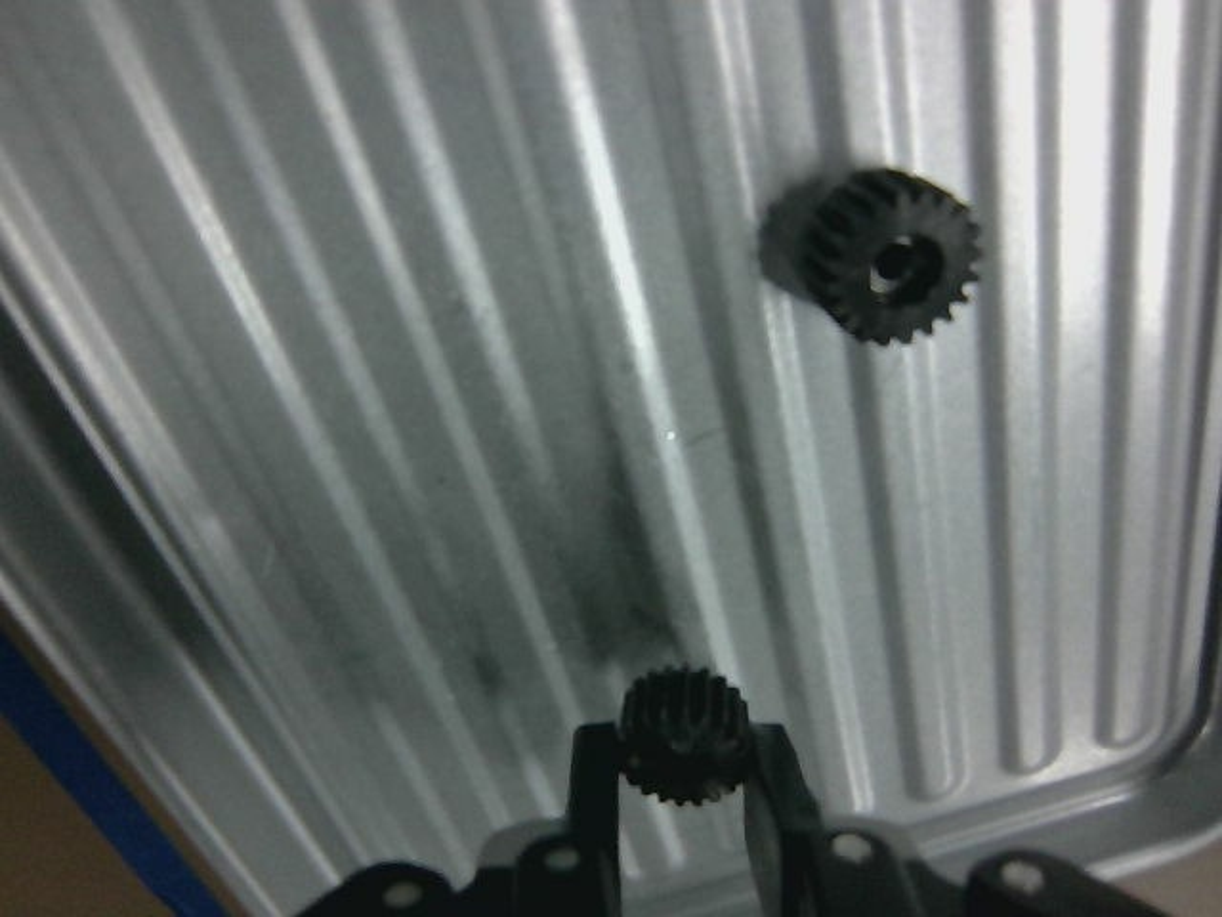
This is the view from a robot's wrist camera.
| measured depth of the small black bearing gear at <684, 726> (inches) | 6 |
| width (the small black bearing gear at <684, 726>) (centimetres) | 2 |
